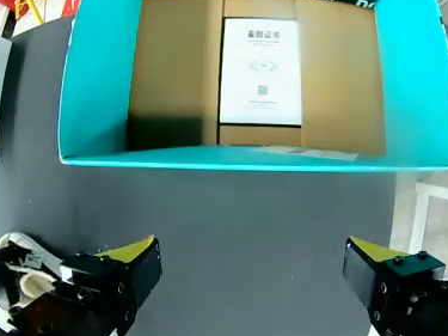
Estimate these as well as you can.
[request] Any idea how wide the white card is?
[reply] About 11.3 centimetres
[request] How far from the camera would you say the white card is?
[reply] About 34.7 centimetres
[request] Could you work out the distance between the white card @ (x=261, y=71) and the shoebox @ (x=261, y=40)?
[reply] About 5.0 centimetres
[request] How far from the camera would you say the shoebox is?
[reply] About 34.7 centimetres
